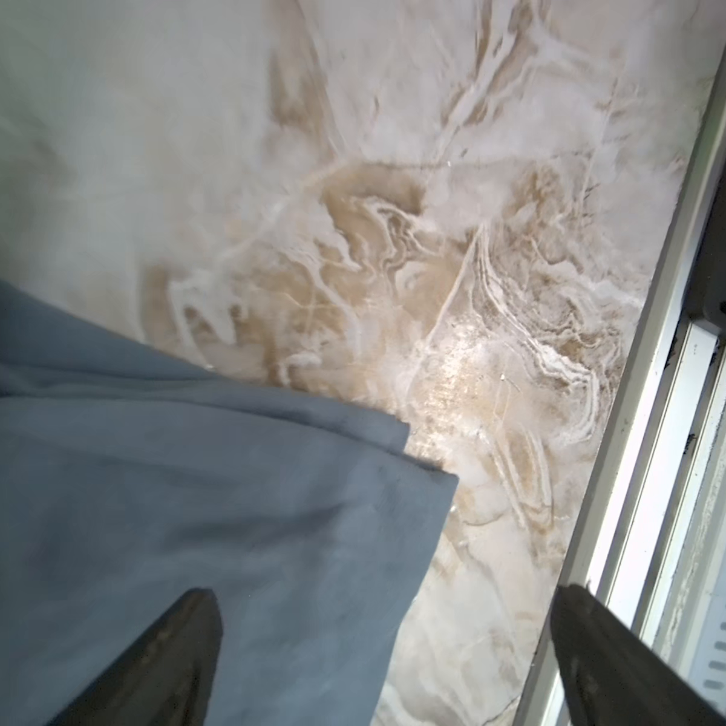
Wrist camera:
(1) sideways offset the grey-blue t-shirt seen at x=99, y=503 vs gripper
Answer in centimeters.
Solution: left 9.8 centimeters
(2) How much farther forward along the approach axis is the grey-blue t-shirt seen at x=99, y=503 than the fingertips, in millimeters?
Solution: 42 millimeters
